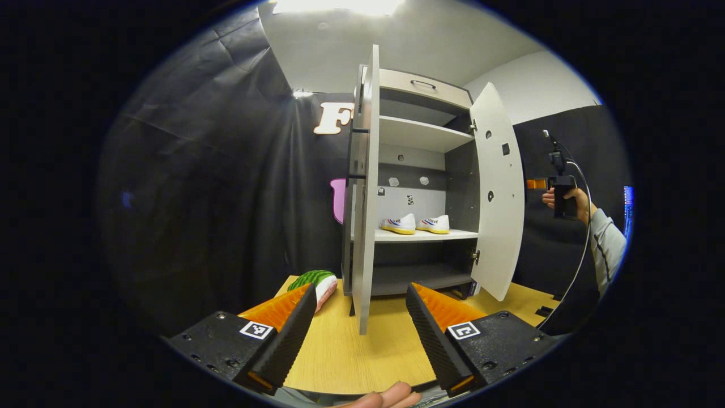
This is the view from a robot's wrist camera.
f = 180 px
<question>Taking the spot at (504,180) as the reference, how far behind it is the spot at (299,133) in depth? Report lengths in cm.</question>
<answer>56.7 cm</answer>
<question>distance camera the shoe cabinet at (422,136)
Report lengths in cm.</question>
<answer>68.8 cm</answer>
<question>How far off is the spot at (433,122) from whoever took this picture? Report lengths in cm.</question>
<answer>80.1 cm</answer>
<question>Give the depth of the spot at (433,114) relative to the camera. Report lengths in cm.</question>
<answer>73.1 cm</answer>
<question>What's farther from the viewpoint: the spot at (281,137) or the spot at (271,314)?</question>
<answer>the spot at (281,137)</answer>
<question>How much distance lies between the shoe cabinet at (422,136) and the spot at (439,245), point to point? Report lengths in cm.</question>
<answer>59.1 cm</answer>
